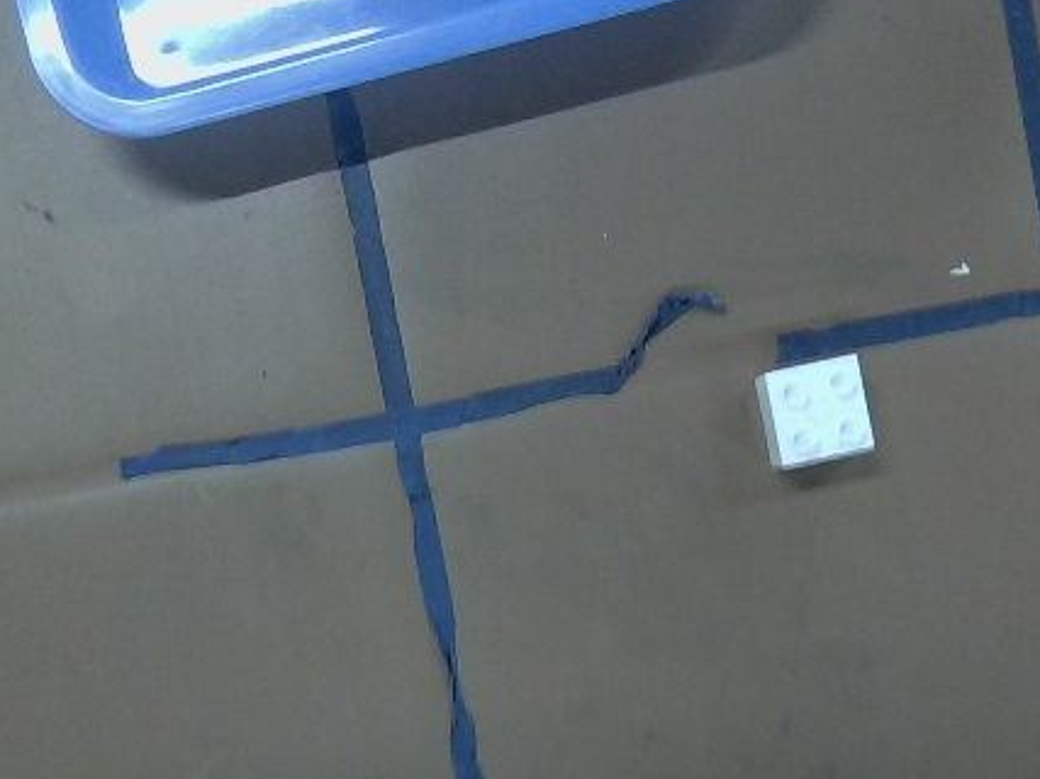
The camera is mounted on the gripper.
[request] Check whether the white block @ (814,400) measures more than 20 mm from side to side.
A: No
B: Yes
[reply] B
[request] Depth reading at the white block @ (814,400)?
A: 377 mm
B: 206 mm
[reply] A
